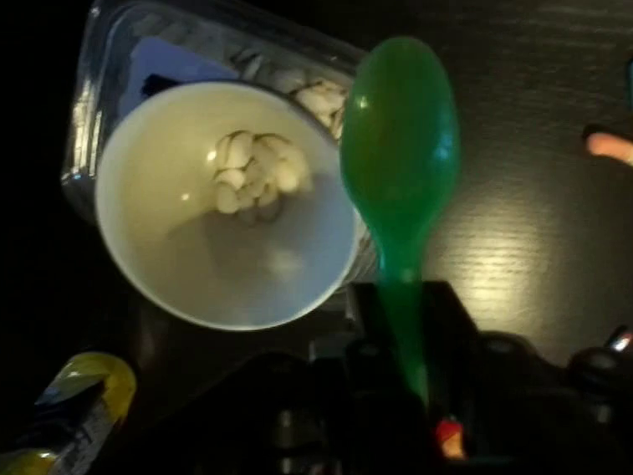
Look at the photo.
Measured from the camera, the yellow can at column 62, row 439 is 391 mm away.
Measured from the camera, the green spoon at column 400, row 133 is 157 mm away.
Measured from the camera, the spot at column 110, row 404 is 443 mm away.
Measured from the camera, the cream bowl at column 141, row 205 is 279 mm away.
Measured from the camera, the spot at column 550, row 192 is 378 mm away.
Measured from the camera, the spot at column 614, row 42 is 335 mm away.
